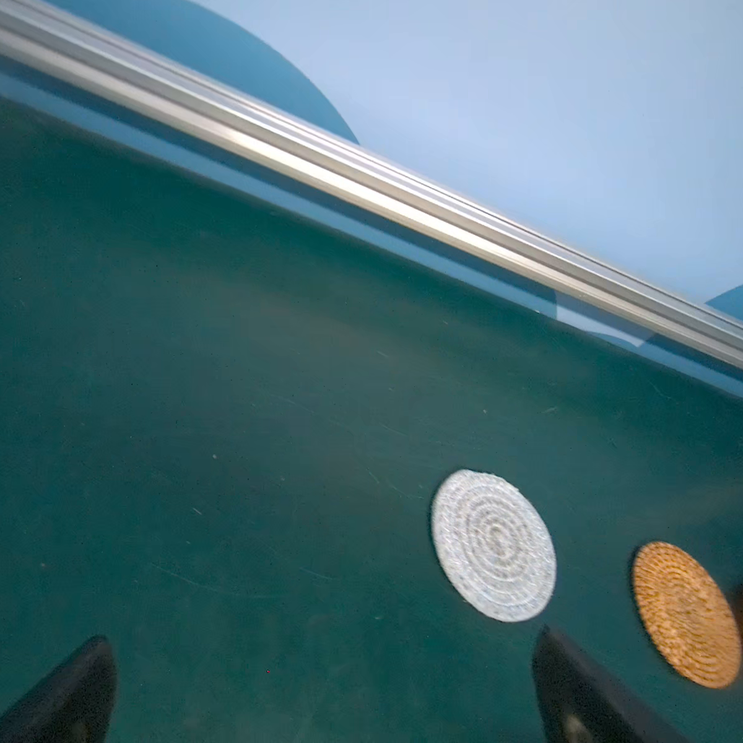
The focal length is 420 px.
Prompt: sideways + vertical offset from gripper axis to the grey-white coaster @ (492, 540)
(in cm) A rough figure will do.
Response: 13 cm right, then 14 cm down

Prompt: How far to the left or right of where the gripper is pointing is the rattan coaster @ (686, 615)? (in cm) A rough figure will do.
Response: 31 cm right

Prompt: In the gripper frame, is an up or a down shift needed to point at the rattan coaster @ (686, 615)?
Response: down

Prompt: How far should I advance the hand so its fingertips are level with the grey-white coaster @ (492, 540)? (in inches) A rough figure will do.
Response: 7 in

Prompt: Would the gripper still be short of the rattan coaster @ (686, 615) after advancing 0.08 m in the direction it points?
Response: yes

